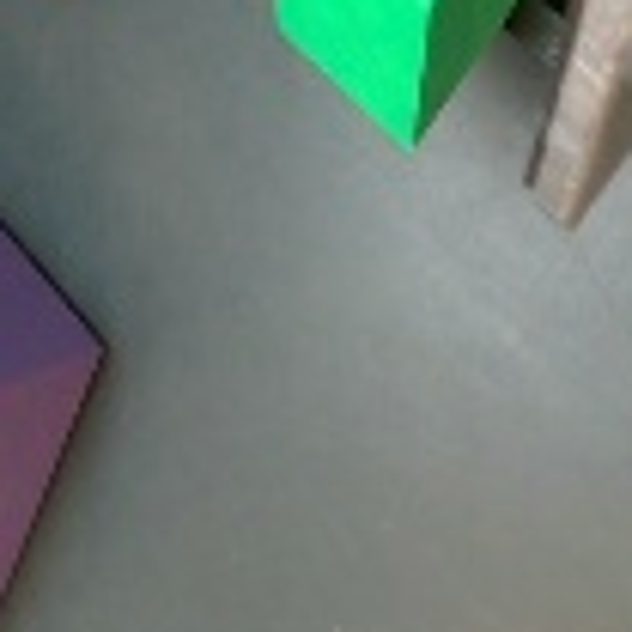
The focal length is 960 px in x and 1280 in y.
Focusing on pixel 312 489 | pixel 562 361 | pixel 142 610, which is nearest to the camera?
pixel 562 361

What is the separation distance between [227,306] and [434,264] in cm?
5.8

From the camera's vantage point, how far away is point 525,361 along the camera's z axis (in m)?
0.23

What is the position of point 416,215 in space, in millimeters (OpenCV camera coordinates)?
(25, -19, 234)

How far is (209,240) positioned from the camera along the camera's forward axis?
10.17 inches

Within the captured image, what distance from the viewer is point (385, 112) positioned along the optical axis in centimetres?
15.8

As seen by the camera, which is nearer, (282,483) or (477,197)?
(477,197)

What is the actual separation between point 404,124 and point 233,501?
12.8cm

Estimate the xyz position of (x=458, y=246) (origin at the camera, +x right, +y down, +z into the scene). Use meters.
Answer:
(0.035, -0.013, 0.231)

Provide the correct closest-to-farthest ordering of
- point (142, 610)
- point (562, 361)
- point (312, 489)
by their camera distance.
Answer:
point (562, 361) < point (312, 489) < point (142, 610)

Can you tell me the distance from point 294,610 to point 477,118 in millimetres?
108

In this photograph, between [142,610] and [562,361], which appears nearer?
[562,361]

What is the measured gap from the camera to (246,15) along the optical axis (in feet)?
0.81

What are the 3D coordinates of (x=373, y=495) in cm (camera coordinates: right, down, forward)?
(1.5, 3.3, 24.6)

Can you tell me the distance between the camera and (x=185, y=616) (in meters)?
0.27

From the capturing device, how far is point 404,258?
23.7 cm

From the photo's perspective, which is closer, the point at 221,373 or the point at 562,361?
the point at 562,361

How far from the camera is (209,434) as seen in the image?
10.41 inches

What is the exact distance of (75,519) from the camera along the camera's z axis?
0.937ft

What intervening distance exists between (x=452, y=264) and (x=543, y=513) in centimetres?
4.8

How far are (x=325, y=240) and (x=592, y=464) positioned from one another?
7.6cm

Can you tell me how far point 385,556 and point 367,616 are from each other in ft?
0.04

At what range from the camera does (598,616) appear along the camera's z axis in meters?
0.23
